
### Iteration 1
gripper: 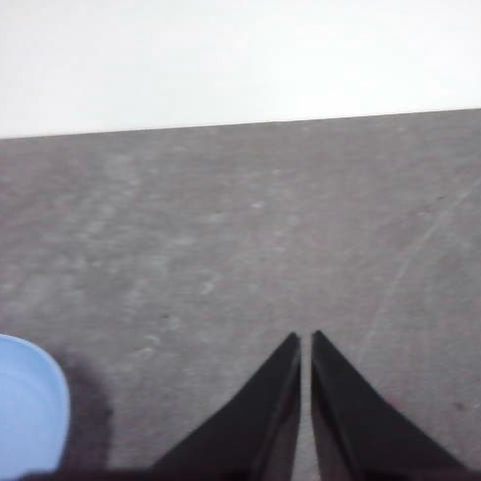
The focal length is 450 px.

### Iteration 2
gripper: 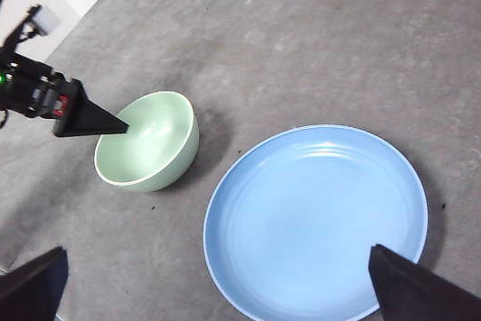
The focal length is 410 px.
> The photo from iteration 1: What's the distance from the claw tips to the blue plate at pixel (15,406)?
It's 8.9 inches.
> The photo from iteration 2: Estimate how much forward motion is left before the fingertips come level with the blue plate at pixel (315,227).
8.9 inches or so.
